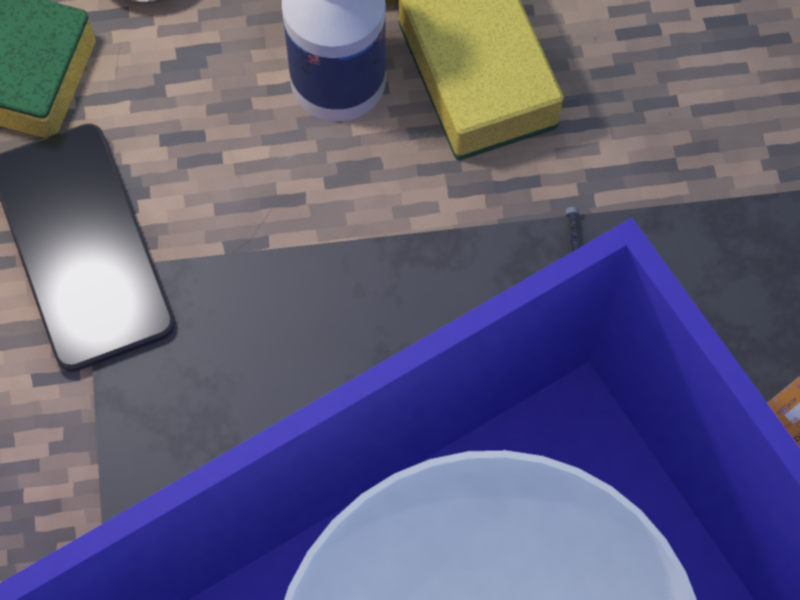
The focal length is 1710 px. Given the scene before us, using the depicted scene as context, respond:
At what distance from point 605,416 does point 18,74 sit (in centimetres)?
39.6

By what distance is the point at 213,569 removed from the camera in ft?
2.931

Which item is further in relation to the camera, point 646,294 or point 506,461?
point 646,294

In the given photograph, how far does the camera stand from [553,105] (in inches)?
39.23

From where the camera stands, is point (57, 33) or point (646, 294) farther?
point (57, 33)

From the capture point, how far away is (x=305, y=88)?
1.005 meters

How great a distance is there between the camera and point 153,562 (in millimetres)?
820

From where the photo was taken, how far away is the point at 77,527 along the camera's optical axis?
93.8 cm

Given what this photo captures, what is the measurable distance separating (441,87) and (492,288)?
12.1 cm

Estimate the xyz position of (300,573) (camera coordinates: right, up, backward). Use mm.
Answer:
(-43, -119, -742)

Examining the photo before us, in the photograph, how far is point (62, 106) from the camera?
3.344ft

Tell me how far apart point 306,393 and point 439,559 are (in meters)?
0.182

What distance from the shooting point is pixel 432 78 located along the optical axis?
3.301 feet

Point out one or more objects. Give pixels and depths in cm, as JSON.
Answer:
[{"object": "bolt", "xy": [573, 226], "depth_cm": 99.7}]

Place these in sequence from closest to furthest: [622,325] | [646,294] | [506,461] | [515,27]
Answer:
[506,461]
[646,294]
[622,325]
[515,27]

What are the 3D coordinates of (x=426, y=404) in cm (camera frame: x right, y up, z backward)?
(1.3, -5.2, -85.4)

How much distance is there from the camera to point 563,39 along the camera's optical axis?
41.41 inches

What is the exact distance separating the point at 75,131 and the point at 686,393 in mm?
403
